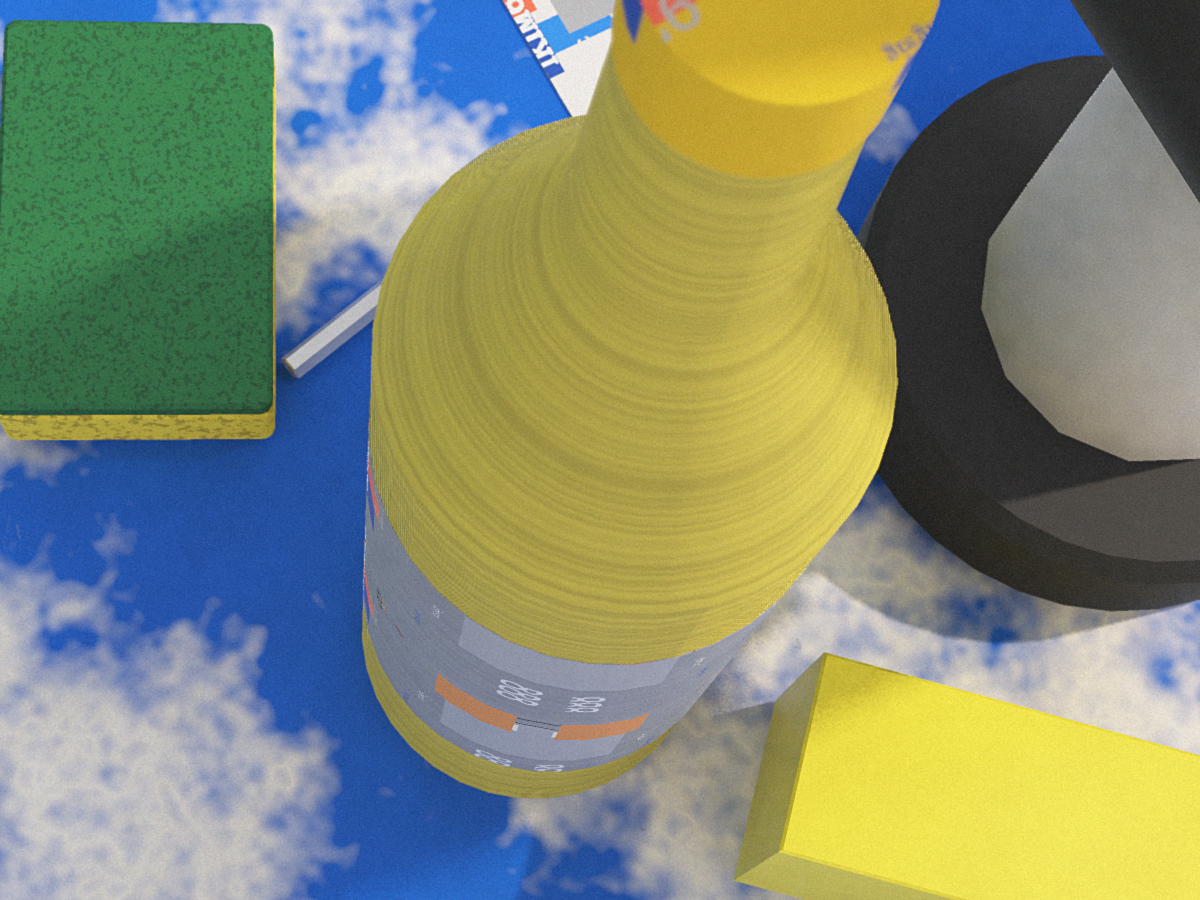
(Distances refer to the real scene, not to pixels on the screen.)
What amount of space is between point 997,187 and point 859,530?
83 millimetres

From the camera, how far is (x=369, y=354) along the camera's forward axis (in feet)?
1.689

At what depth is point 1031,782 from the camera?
0.447 meters

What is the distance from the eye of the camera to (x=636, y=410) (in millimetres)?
280

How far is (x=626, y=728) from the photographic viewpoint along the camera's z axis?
0.411m

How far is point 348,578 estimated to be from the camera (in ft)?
1.639

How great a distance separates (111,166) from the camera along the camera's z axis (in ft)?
1.622

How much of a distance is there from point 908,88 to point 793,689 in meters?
0.159

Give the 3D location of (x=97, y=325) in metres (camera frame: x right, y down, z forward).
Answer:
(-0.108, -0.027, 0.484)

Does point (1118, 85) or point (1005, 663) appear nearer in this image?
point (1118, 85)

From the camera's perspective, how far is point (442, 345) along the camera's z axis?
11.81 inches

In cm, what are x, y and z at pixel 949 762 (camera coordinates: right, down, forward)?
(6.9, 6.2, 44.6)

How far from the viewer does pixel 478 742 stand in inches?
17.17

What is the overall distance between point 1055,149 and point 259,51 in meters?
0.178

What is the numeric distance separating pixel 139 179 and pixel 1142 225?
217 mm

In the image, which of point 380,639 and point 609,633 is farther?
point 380,639

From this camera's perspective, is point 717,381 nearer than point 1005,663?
Yes
